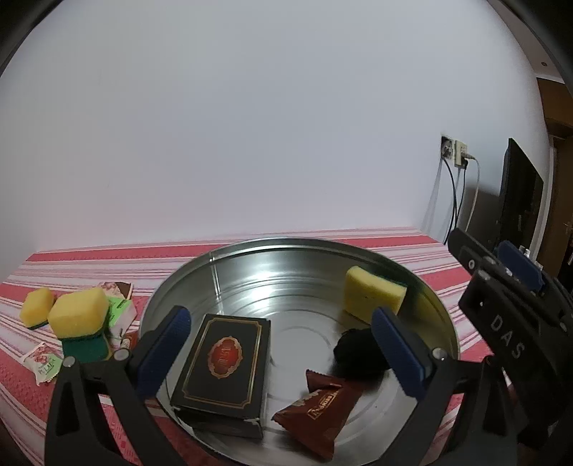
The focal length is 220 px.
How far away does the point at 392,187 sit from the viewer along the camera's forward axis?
49.4 centimetres

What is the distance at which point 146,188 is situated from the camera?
37.5cm

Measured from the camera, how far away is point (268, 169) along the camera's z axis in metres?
0.418

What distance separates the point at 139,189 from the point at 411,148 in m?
0.642

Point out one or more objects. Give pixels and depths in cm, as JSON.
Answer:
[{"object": "yellow sponge", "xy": [372, 298], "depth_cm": 22.5}, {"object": "black box", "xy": [223, 361], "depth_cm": 13.1}, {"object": "brown snack packet", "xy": [318, 405], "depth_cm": 11.2}, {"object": "green packet", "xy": [120, 308], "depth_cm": 18.7}, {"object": "round metal tin", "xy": [251, 258], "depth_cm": 27.9}]

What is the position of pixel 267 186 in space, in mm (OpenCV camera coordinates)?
(-35, -110, 433)

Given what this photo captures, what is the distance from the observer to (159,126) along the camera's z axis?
1.080ft

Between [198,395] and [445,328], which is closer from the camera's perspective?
[198,395]

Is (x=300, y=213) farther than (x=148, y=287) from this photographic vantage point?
Yes

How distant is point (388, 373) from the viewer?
170 mm

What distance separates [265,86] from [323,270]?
0.347 meters

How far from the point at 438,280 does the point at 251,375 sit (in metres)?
0.375

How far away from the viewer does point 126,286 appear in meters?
0.252

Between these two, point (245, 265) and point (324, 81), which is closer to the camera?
point (245, 265)

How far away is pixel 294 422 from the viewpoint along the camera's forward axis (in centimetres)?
10.3

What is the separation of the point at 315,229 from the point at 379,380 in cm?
37.2

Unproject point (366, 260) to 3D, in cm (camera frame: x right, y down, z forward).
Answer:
(10.7, 2.6, 27.5)

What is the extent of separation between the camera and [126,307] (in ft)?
0.626
